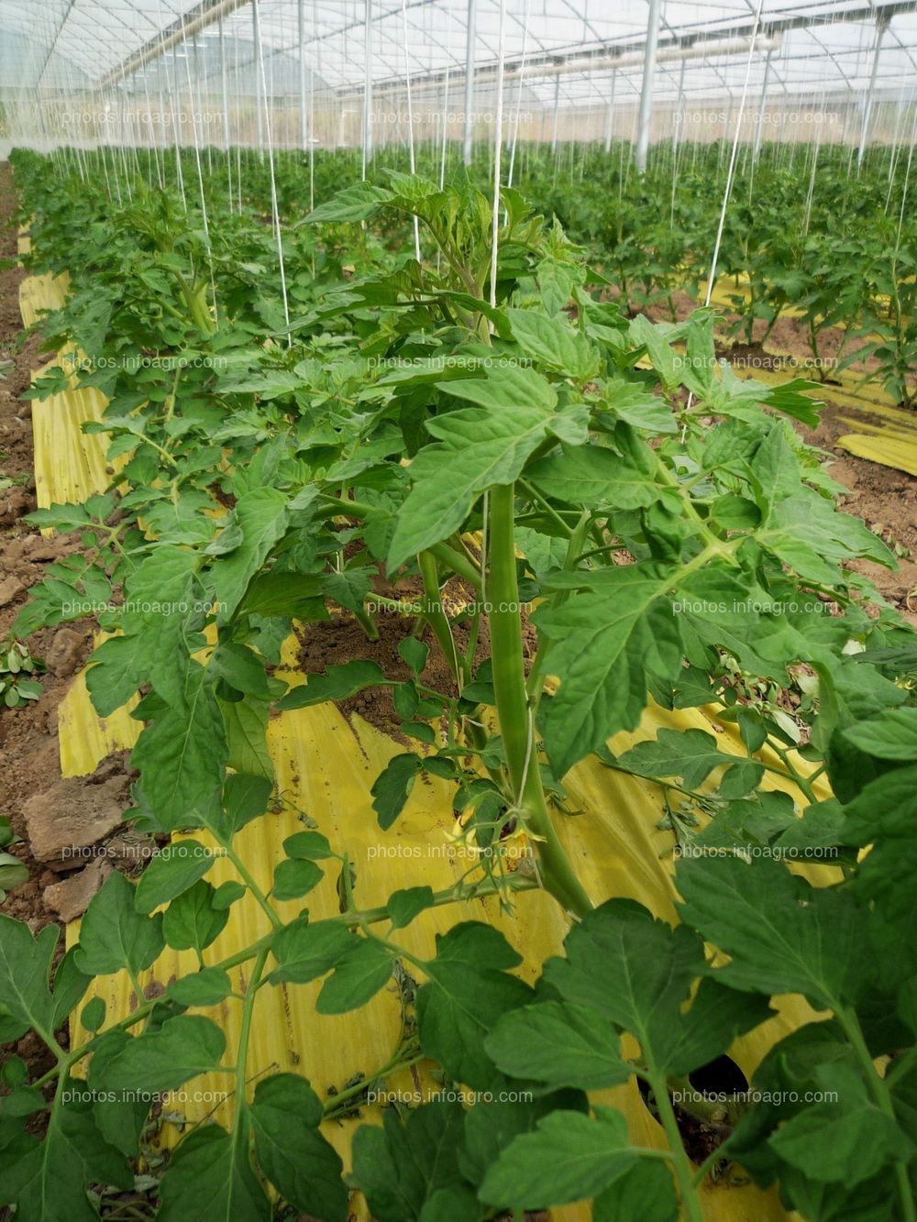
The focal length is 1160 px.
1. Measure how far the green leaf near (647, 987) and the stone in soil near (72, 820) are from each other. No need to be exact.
22 inches
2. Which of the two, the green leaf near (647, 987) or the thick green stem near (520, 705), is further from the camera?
the thick green stem
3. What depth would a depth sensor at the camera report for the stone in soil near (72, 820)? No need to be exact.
36 inches
